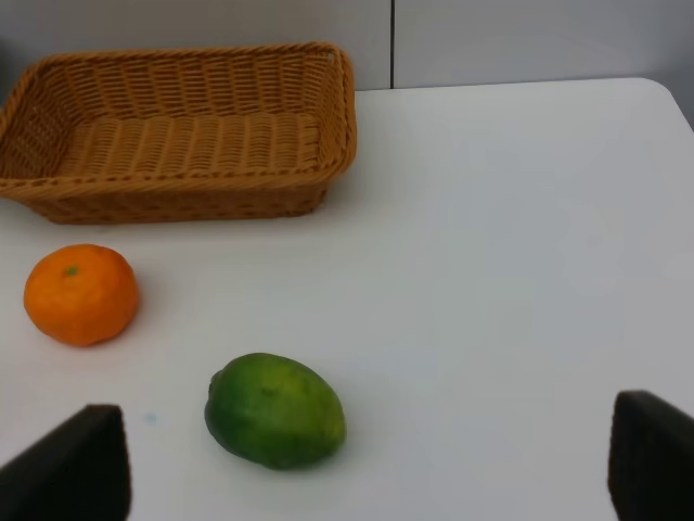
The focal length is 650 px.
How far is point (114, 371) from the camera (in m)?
0.46
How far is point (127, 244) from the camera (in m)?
0.54
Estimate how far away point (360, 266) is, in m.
0.51
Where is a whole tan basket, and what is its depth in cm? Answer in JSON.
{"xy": [179, 130], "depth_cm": 63.5}
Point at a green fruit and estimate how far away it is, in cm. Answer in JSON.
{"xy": [275, 410], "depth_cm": 36.1}
